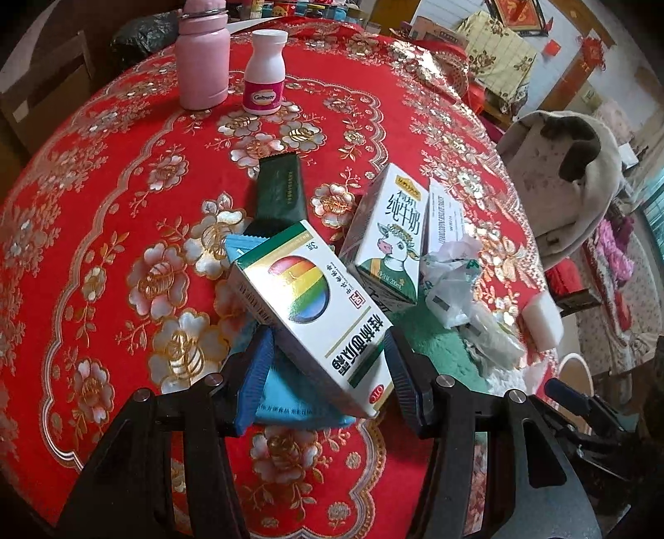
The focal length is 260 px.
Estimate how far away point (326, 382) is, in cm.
11.5
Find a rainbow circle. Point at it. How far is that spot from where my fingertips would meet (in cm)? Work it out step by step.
Where the fingertips would meet: at (328, 337), depth ≈ 13.1 cm
Rainbow circle: at (294, 272), depth ≈ 12.3 cm
Ahead = object depth - fingertip depth = 12.3 - 13.1 = -0.8 cm
Right of the fingertips ≈ -1.6 cm
Down from the fingertips ≈ -3.4 cm
Total distance = sqrt(ahead^2 + right^2 + down^2) = sqrt((-0.8)^2 + (-1.6)^2 + (-3.4)^2) = 3.8 cm
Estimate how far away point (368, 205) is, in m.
0.177
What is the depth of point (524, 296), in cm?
23.6
